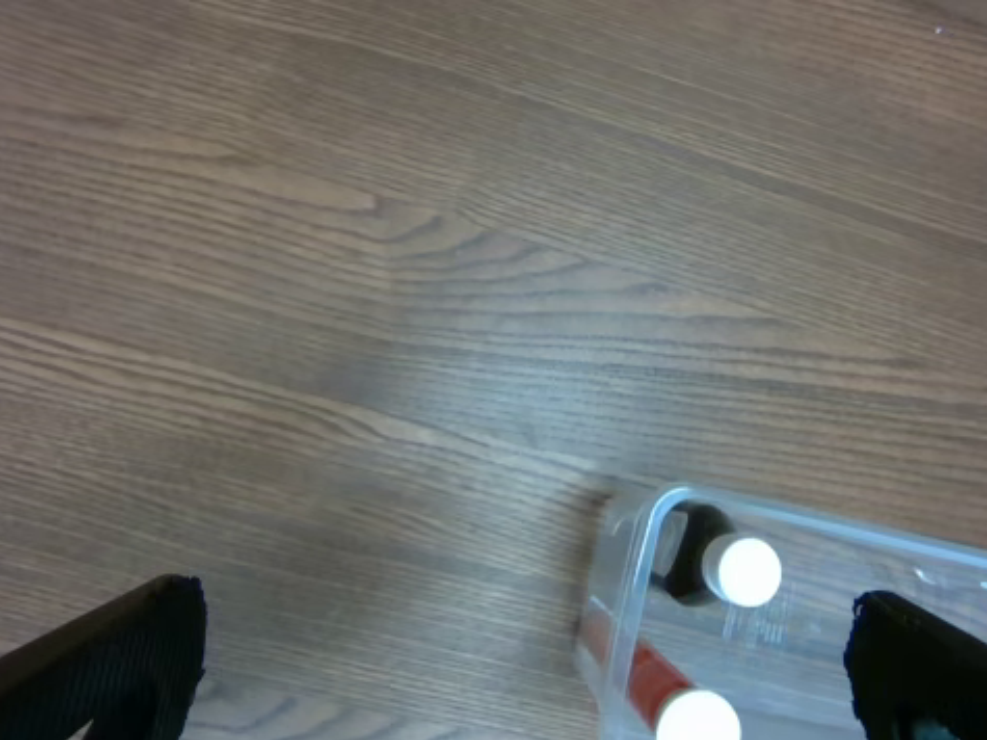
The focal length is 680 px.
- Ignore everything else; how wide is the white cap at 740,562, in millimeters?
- Approximately 33mm.
